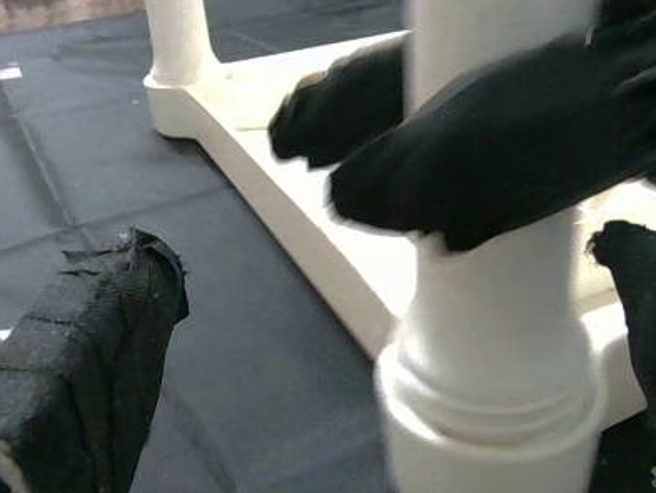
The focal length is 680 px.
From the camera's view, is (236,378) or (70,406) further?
(236,378)

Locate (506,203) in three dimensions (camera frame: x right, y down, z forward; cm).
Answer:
(2.8, -0.7, 10.4)

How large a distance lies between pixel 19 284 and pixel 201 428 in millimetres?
134

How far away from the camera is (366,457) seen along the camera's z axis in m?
0.208

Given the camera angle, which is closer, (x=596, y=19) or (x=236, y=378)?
(x=596, y=19)

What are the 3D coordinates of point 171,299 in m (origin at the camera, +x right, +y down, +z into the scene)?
(-0.022, 0.007, 0.095)

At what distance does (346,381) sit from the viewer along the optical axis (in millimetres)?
237

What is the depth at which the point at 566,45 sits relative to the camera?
106 millimetres

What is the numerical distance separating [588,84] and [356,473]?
142mm

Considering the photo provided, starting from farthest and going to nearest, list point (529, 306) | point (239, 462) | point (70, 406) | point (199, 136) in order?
point (199, 136) > point (239, 462) > point (529, 306) > point (70, 406)

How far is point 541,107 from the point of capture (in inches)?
3.92

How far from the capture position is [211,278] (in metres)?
0.299

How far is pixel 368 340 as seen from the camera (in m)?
0.242

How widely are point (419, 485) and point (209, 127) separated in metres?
0.276

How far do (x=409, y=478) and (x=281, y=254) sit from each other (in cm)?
14.8

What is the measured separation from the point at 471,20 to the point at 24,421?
100 mm

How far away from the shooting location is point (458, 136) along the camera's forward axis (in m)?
0.100

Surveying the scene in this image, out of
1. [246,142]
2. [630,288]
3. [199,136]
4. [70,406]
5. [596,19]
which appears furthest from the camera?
[199,136]

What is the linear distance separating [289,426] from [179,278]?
135mm

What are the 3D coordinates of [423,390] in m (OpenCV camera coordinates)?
(0.024, 0.035, 0.170)

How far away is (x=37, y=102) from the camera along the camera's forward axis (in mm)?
529

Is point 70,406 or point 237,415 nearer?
point 70,406

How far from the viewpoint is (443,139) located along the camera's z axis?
0.101m
